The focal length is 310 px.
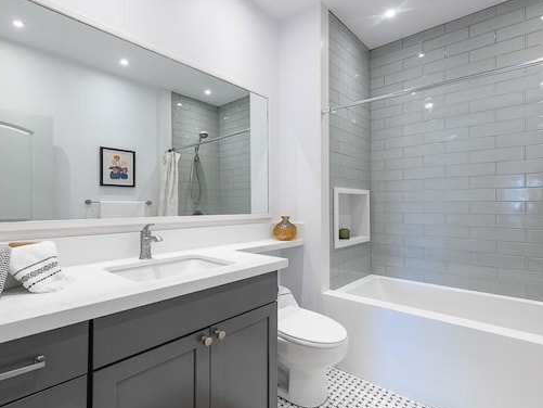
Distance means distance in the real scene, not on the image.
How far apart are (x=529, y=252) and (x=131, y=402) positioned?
2766mm

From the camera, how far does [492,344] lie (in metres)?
1.72

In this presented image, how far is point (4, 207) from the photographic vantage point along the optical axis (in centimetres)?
115

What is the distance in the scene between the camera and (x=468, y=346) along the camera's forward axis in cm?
179

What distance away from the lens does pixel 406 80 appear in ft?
9.72

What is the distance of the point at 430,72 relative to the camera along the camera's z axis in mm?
2838

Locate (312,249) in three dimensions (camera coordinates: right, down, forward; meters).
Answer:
(0.30, 0.34, 2.37)

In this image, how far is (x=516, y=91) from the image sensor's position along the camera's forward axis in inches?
98.0

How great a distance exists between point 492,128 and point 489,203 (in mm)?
585

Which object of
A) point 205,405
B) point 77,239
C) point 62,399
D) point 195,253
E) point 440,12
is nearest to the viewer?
point 62,399

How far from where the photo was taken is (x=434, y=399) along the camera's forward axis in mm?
1864

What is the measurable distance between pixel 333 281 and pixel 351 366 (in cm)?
60

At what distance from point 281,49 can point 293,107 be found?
1.69 feet

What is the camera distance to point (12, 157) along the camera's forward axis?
1176 mm

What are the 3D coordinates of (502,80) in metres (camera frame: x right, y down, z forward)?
(1.76, -0.94, 2.55)

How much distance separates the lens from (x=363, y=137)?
303 cm

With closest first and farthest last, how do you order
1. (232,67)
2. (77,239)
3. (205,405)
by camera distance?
(205,405) → (77,239) → (232,67)

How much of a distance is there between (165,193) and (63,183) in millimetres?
517

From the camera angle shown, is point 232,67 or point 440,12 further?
point 440,12

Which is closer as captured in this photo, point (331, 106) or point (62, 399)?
point (62, 399)

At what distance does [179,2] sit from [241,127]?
2.69ft

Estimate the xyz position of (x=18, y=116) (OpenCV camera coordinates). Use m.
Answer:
(-1.02, -0.35, 1.20)
